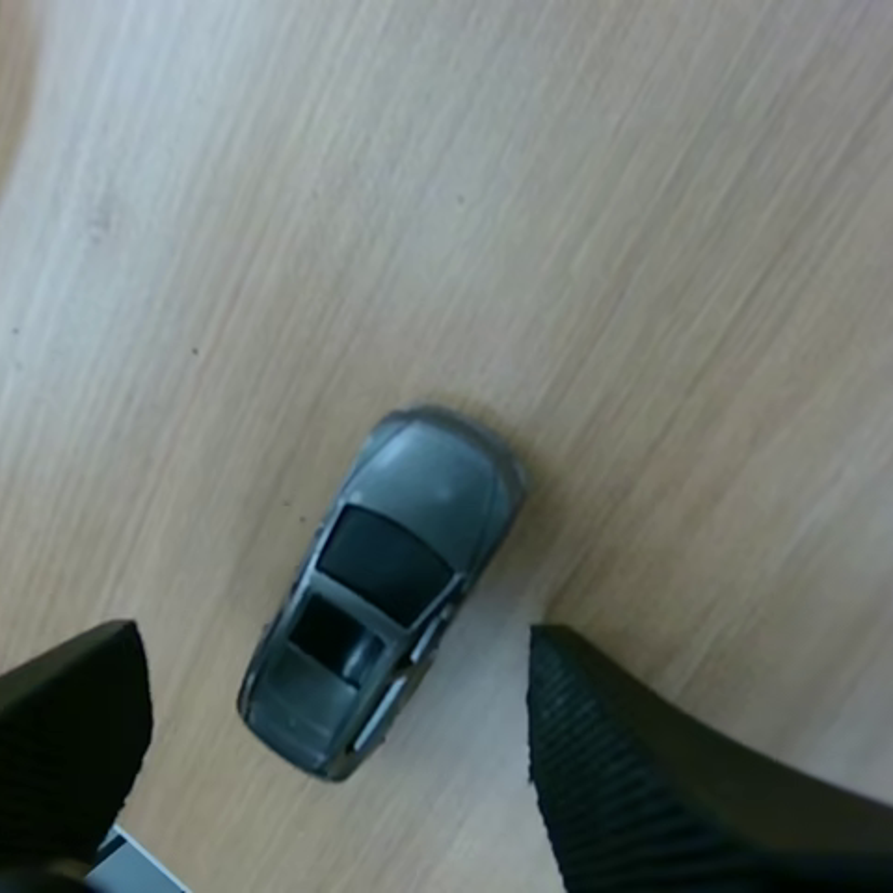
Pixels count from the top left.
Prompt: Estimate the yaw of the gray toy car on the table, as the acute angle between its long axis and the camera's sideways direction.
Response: About 63°

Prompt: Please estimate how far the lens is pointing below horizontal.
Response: About 68°

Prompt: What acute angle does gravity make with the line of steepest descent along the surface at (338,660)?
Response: About 83°

